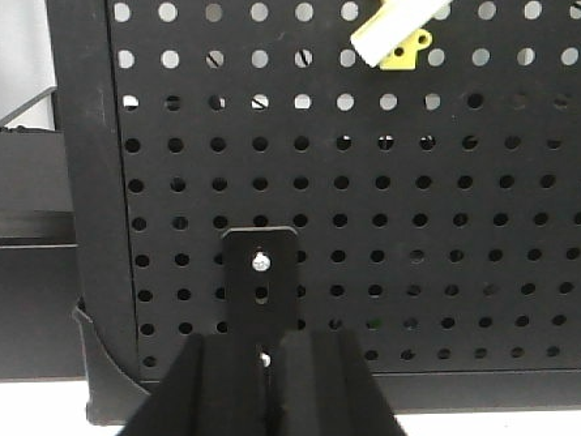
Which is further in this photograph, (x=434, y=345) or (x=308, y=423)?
(x=434, y=345)

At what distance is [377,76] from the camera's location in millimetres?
234

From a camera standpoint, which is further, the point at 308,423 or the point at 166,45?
the point at 166,45

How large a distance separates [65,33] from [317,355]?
6.66 inches

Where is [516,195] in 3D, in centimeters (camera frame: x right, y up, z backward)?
(8.8, 0.9, -25.5)

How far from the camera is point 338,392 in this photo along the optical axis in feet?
0.29

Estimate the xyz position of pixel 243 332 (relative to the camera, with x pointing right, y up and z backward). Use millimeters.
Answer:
(-20, -48, -268)

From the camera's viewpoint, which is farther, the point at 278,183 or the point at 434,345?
the point at 434,345

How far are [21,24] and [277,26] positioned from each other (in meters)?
0.83

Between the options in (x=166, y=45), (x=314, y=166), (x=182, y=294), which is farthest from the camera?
(x=182, y=294)

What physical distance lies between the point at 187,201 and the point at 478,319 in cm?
13.2

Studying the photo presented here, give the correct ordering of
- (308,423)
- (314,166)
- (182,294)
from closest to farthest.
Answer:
(308,423) < (314,166) < (182,294)

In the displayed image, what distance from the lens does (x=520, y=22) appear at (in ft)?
0.75

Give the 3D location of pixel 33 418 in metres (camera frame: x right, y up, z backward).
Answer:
(-0.117, -0.091, -0.291)

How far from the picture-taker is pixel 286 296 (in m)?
0.26

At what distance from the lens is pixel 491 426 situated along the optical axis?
29.2 centimetres

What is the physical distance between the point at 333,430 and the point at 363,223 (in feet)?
0.58

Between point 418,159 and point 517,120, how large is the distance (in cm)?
3.9

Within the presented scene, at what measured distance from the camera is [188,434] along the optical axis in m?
0.08

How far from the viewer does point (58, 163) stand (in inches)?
11.75

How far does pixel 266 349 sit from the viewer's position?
0.894 feet

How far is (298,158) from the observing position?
0.800 ft
